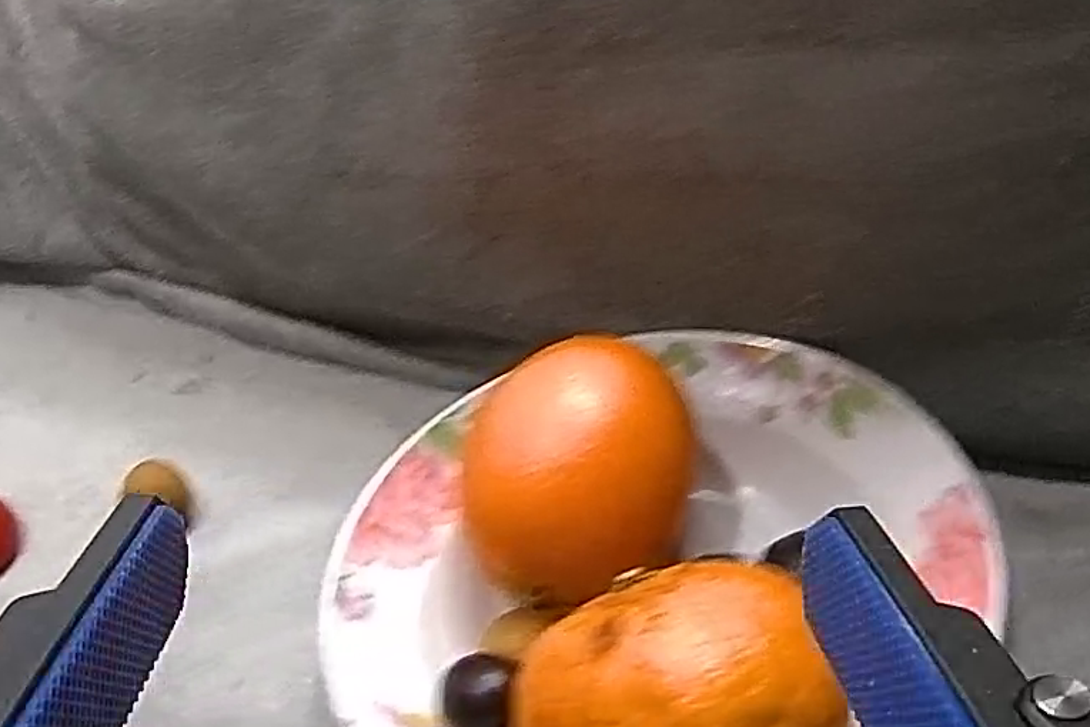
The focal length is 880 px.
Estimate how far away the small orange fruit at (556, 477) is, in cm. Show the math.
Physical size ≈ 6.5 cm
Endpoints: (464, 523), (688, 413)
Size in pixels = √((688 − 464)² + (523 − 413)²) = 250 px
Distance from the camera = focal length × physical size / size in pixels = 880 × 6.5 / 250 = 22.9 cm
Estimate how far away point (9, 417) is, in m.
0.369
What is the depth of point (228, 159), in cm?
32.1
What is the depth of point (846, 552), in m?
0.103
